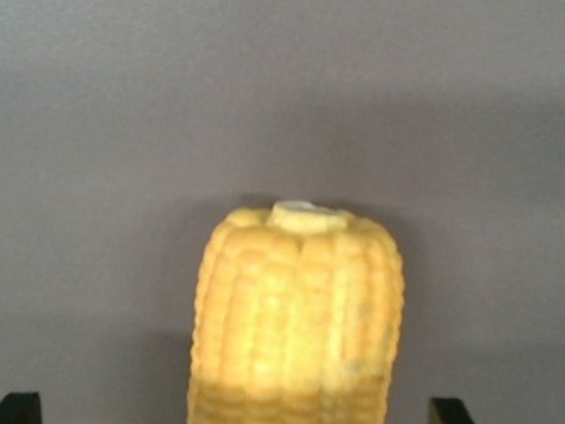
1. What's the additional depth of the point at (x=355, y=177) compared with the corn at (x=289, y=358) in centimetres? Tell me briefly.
Depth difference is 3.3 cm.
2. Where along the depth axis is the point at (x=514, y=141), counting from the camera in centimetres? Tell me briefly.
The camera is 17.8 cm from the point at (x=514, y=141).
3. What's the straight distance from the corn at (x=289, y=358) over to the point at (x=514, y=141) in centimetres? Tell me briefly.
That's roughly 8.6 cm.
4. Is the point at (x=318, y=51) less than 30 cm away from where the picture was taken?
Yes.
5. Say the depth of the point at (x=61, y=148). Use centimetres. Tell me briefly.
18.9 cm, roughly.
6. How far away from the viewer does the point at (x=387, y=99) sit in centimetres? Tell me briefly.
The camera is 17.8 cm from the point at (x=387, y=99).
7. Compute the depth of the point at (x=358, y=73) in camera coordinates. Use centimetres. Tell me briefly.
It's 17.7 cm away.
